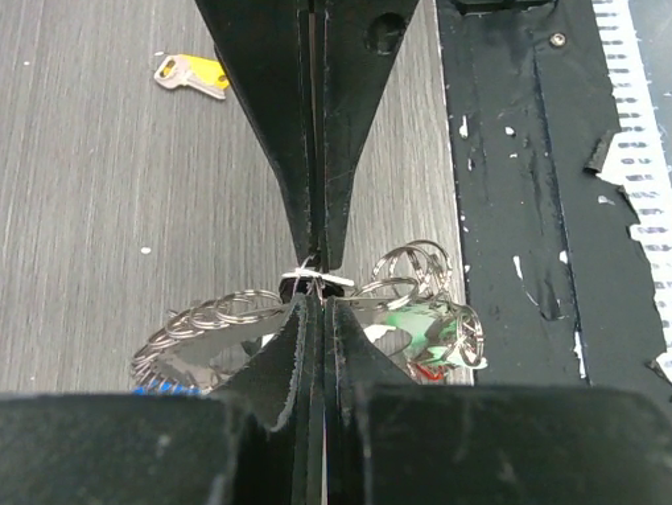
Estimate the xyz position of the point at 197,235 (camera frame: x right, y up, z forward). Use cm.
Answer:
(-8.4, 1.0, 31.5)

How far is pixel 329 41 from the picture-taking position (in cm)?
10.4

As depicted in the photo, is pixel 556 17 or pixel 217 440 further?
pixel 556 17

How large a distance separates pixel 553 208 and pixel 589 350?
8.4cm

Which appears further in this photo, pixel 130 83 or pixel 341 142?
pixel 130 83

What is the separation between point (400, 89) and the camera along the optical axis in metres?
0.34

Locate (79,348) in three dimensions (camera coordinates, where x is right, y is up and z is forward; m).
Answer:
(-0.148, -0.055, 0.299)

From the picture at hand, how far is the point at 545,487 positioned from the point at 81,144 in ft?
1.20

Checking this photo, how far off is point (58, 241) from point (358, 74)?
0.27m

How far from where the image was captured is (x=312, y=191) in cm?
13.8

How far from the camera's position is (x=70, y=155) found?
336 millimetres

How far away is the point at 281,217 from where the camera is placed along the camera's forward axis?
31.5cm

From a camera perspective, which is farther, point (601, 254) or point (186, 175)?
point (186, 175)

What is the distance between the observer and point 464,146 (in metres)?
0.32

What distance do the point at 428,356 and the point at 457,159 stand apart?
161 mm

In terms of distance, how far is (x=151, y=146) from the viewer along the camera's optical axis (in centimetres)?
33.5

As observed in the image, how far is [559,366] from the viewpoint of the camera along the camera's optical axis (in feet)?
0.92

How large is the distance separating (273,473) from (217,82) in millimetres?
331

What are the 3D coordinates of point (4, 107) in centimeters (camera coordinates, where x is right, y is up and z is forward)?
(-22.7, 9.9, 35.0)

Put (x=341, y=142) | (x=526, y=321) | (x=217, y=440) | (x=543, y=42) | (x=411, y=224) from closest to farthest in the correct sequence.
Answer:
1. (x=217, y=440)
2. (x=341, y=142)
3. (x=526, y=321)
4. (x=411, y=224)
5. (x=543, y=42)

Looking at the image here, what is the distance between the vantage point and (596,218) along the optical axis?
0.30 meters

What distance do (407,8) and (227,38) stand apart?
0.117ft

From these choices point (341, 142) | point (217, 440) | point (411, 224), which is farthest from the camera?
point (411, 224)
